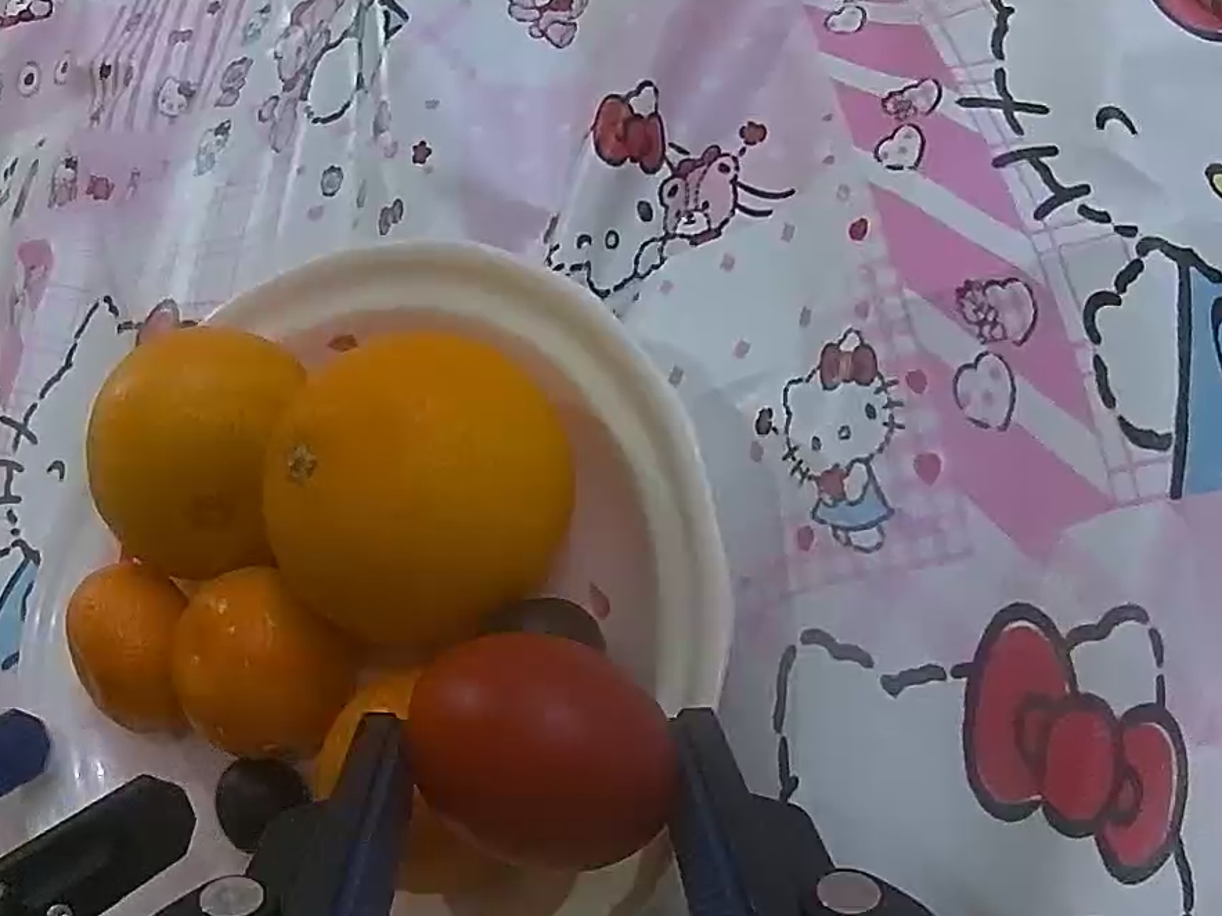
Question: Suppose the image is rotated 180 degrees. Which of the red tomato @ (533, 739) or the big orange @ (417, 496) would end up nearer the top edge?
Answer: the red tomato

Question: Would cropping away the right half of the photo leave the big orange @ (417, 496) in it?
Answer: yes

